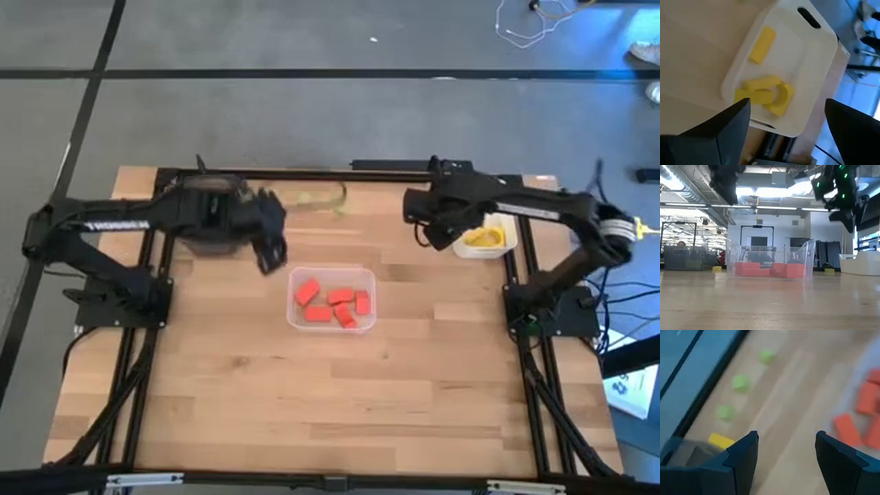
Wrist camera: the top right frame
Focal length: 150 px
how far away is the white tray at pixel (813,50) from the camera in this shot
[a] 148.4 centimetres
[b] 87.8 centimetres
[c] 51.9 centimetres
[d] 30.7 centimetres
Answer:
d
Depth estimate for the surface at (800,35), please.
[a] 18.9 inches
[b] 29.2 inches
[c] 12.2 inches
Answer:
c
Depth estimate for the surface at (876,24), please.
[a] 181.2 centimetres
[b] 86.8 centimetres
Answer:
a
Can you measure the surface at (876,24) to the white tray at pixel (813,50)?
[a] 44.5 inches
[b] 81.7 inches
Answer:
b
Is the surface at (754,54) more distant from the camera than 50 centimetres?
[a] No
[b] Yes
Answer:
a
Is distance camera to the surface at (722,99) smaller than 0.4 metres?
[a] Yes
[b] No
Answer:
a
